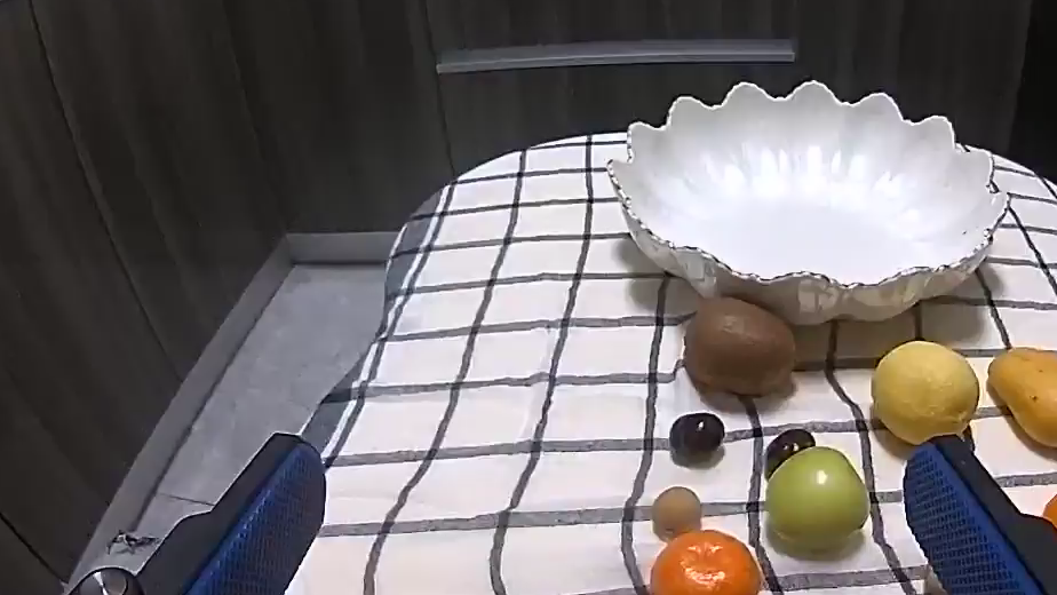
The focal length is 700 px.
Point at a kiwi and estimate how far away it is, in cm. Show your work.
Pixel: (739, 343)
Edge pixels: (685, 341), (795, 358)
Apparent size = sqrt((795 - 685)**2 + (358 - 341)**2) = 111 px
Actual size ~ 6.2 cm
Depth = focal length * actual size / apparent size = 700 * 6.2 / 111 = 39.1 cm
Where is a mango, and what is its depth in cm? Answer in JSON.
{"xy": [1040, 396], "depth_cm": 32.8}
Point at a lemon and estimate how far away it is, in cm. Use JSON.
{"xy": [926, 390], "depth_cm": 32.4}
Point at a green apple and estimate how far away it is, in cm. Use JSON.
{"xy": [817, 501], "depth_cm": 28.2}
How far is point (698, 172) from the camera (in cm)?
56.9
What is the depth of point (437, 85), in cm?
113.9
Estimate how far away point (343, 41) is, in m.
1.10
